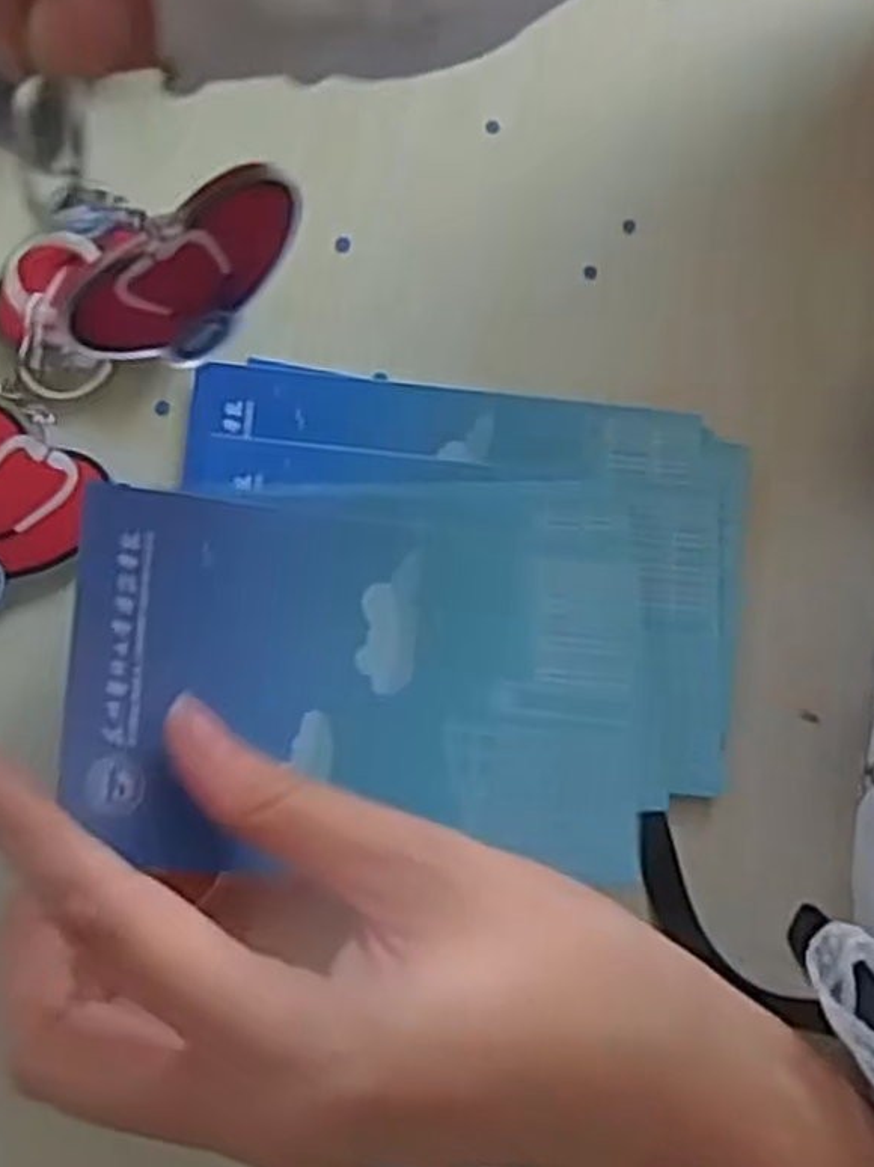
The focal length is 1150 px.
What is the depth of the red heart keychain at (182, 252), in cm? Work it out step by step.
Edge pixels: (84, 351), (291, 183)
True span ≈ 5.5 cm
Span in pixels = √((291 - 84)² + (351 - 183)²) = 267 px
Distance = focal length · true span / span in pixels = 1150 · 5.5 / 267 = 23.7 cm
